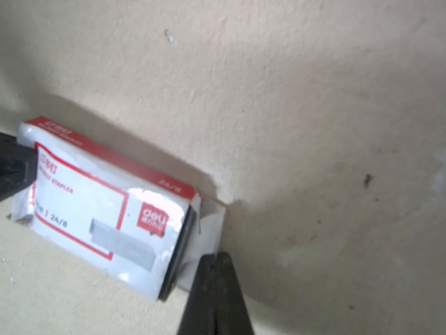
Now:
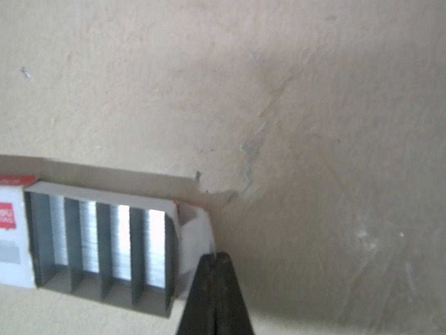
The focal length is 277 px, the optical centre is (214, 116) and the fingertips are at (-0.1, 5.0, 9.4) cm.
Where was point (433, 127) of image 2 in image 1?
out of view
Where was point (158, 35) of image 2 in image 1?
[345, 3]
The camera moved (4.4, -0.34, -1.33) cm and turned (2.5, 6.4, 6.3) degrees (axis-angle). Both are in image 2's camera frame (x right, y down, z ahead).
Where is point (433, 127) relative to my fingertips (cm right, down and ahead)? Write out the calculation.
Same point in image 1: out of view, so can't triangulate
Estimated depth ≈ 8.4 cm
Right of the camera = (x - centre x) · depth / focal length = (433 - 214) · 8.4 / 277 = 6.6 cm
Down from the camera = (y - centre y) · depth / focal length = (127 - 116) · 8.4 / 277 = 0.3 cm
Offset = (right, down, depth) - fingertips = (6.6, 0.3, 8.4) - (-0.1, 5.0, 9.4) = (6.7, -4.7, -1.0) cm
Is that point where the fingertips would close? no
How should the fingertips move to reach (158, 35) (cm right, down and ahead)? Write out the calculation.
Same point in image 1: (345, 3)
Lens distortion: small
Without the rotation = (345, 3) rotated by (-2.5, -6.4, -6.3) degrees = (296, 10)
Parallax in x = 296 - 158 = 138 px
Pixels from centre = 296 - 214 = 82 px
Depth = (focal length · move right - pixels from centre · move ahead) / parallax = (277 · 4.4 - 82 · (-1.33)) / 138 = (1218.8 - (-109.06)) / 138 = 1327.86 / 138 = 9.6 cm
Right of the camera ≈ -2.0 cm
Down from the camera ≈ -2.6 cm
Offset = (right, down, depth) - fingertips = (-2.0, -2.6, 9.6) - (-0.1, 5.0, 9.4) = (-1.9, -7.6, 0.2) cm
Is that point where the fingertips would close? no
